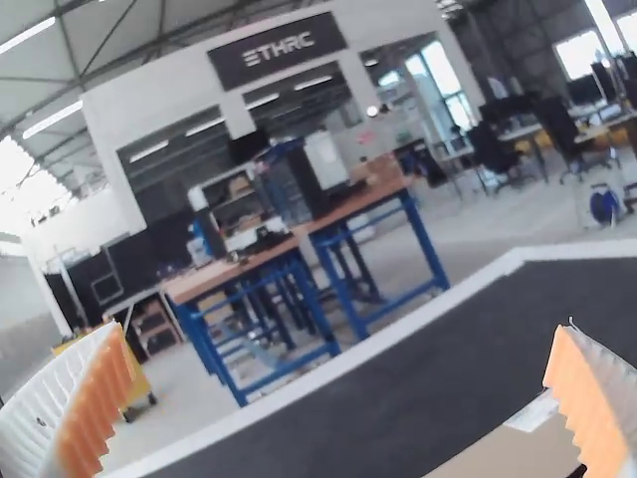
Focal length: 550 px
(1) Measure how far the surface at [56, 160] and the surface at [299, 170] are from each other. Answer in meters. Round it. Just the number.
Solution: 5.12
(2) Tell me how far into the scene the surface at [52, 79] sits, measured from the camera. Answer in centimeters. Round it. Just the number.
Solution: 558
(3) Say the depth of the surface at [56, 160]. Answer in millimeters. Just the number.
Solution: 6923
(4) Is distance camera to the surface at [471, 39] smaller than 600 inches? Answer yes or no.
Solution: Yes.
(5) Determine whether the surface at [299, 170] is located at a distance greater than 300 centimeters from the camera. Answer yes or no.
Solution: Yes.
